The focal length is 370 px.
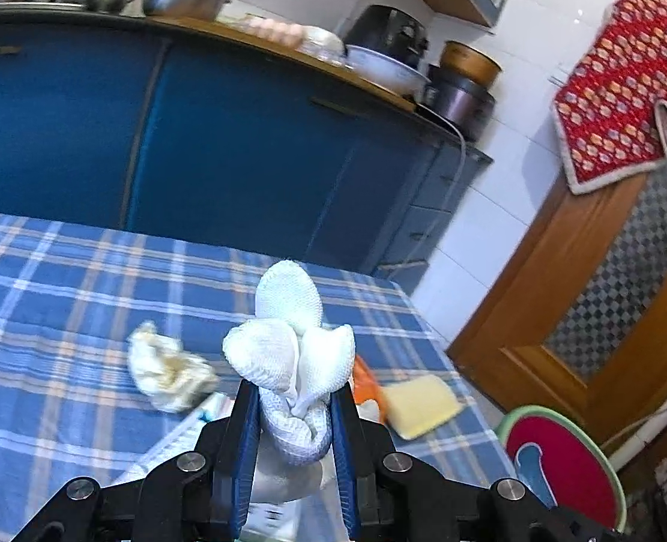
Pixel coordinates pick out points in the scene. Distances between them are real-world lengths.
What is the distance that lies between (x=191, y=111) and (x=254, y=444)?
21.33 inches

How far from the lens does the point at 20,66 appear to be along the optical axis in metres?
0.280

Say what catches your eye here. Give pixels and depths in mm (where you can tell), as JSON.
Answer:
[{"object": "bunched white mesh cloth", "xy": [292, 347]}, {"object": "yellow sponge cloth", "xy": [421, 404], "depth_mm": 307}, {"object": "crumpled tissue", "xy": [169, 365], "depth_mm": 207}]

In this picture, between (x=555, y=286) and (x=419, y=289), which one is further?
(x=419, y=289)

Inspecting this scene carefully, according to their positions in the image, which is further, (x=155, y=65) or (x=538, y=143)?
(x=538, y=143)

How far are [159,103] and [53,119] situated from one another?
159mm

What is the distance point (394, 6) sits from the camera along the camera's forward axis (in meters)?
1.196

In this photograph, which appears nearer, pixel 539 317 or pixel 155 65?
pixel 155 65

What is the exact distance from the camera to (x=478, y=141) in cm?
134.2

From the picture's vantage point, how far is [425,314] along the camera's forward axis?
5.227 feet

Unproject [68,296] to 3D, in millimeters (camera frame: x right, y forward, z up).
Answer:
(-228, 261, -19)

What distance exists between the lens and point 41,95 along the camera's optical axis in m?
0.326

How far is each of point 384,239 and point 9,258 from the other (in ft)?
3.385

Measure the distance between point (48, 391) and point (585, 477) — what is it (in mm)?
669

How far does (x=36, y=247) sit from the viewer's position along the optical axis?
0.945 feet

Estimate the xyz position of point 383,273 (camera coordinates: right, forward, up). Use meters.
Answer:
(0.176, 1.301, -0.008)

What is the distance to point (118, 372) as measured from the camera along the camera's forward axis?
228 millimetres

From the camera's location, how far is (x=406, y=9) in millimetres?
1239
